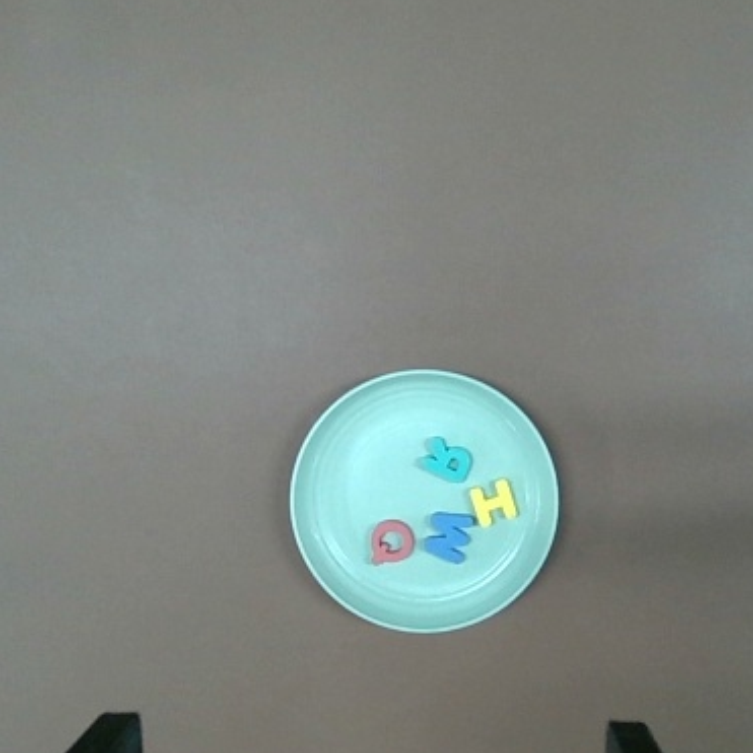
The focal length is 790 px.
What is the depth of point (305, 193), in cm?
57.6
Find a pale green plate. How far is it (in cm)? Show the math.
Location: (358, 465)
Opposite edges: (289, 501), (559, 501)
Span in pixels = 559 - 289 = 270 px
True span ≈ 20.1 cm
Distance from the camera = focal length * true span / span in pixels = 790 * 20.1 / 270 = 58.8 cm
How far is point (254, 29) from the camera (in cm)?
55.8
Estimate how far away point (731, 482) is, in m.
0.607
